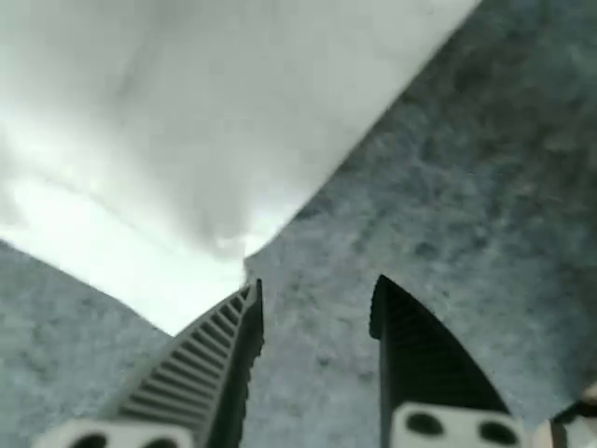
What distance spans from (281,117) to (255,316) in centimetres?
6.6

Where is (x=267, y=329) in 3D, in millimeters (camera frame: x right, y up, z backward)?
(-12, -43, -177)

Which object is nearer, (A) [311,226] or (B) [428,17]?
(B) [428,17]

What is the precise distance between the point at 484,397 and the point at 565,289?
0.421 feet

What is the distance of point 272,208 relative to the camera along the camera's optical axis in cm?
15.5

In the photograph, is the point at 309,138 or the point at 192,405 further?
the point at 309,138

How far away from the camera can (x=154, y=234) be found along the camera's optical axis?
0.507 feet

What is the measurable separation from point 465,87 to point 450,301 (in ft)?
0.282

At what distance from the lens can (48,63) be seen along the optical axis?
128 millimetres

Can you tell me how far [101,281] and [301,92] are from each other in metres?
0.103

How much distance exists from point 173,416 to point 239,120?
0.309 ft

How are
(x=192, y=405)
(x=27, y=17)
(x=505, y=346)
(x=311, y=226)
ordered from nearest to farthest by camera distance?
(x=192, y=405), (x=27, y=17), (x=311, y=226), (x=505, y=346)

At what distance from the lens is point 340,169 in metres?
0.150

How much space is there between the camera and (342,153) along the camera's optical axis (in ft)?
0.486

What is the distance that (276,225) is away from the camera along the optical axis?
0.517ft

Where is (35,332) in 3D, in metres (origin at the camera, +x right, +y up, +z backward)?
(-0.104, -0.043, -0.169)

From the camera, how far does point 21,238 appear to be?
0.151 m

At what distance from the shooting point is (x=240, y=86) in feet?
0.445

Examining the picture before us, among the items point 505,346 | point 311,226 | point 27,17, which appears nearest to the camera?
point 27,17

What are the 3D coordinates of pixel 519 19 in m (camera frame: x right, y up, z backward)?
(0.071, 0.066, -0.135)

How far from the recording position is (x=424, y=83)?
141 mm

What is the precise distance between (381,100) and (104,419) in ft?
0.392

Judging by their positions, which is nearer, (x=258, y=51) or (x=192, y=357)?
(x=192, y=357)
